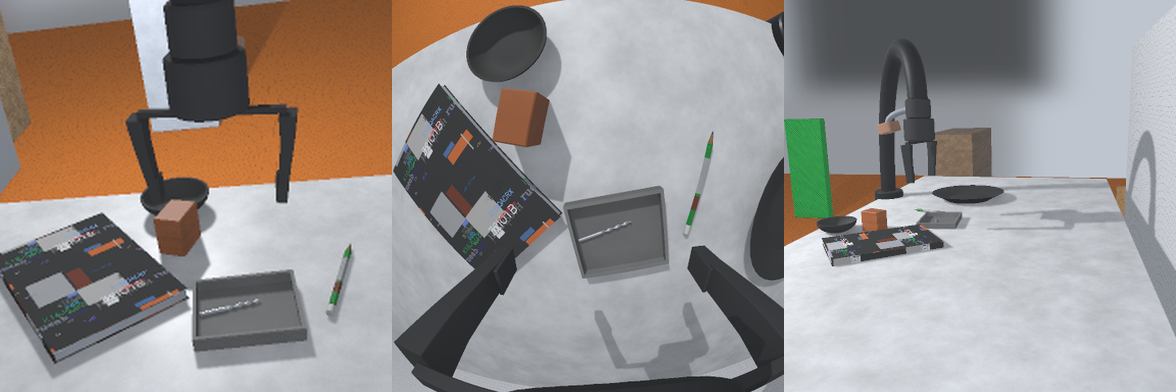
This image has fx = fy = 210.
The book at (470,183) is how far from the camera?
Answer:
Close to 21.7 centimetres.
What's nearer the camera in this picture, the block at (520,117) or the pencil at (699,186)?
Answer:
The block is nearer.
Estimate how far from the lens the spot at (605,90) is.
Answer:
Close to 19.5 centimetres.
